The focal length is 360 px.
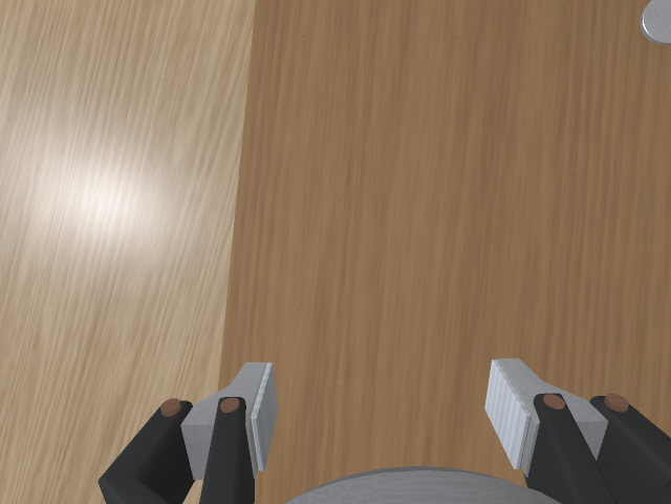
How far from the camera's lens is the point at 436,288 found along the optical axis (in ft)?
0.510

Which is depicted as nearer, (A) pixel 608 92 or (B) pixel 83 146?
(A) pixel 608 92

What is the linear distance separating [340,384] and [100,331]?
0.394ft

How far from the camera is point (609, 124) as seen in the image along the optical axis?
14.8 centimetres

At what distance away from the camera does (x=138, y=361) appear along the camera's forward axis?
6.84 inches

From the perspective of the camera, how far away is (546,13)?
0.152m

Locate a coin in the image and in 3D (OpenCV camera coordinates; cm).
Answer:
(656, 21), at (12.8, -9.2, 14.4)

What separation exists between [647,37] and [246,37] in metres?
0.170

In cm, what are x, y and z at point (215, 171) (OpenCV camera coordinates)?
(-5.7, -3.8, 17.1)

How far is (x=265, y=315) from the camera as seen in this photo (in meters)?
0.165

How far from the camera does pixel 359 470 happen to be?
0.158 meters

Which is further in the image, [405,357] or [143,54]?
[143,54]

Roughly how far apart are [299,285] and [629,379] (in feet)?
0.461

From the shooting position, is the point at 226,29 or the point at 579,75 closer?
the point at 579,75

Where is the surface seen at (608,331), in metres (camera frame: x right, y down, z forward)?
(0.111, 0.032, 0.146)

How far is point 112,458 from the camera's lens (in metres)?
0.175

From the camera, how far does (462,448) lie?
153 mm

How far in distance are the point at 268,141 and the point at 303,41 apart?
1.89 inches
